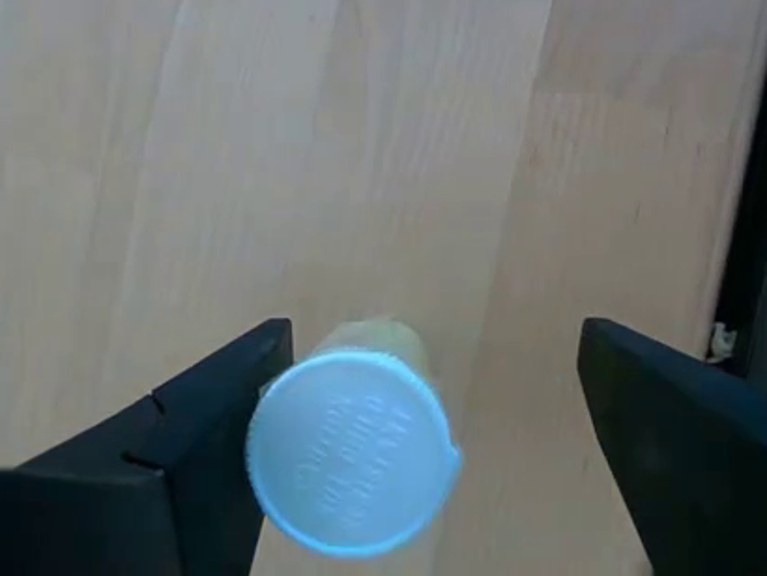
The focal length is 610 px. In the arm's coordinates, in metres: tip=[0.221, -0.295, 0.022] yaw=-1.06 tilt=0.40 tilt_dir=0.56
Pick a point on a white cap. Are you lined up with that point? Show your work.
White cap: at (354, 455)
Going straight down, the gripper lands at: (433, 350)
Offset right in the image ≈ -0.012 m
Offset up in the image ≈ -0.009 m
Image right, in the arm's axes = (cos(yaw), sin(yaw)) = (cos(-1.06), sin(-1.06)) = (0.489, -0.872)
Image up, in the arm's axes = (-sin(yaw), cos(yaw)) = (0.872, 0.489)
Move = offset right * image right + offset up * image up = -0.012 * (0.489, -0.872) + (-0.009) * (0.872, 0.489) = (-0.014, 0.006) m
Target = tip + move = (0.221, -0.295) + (-0.014, 0.006) = (0.207, -0.289) m
Distance to move = sqrt((-0.014)^2 + 0.006^2) = 0.015 m
Lined up (within 0.02 m)? 0.015 < 0.02, so yes
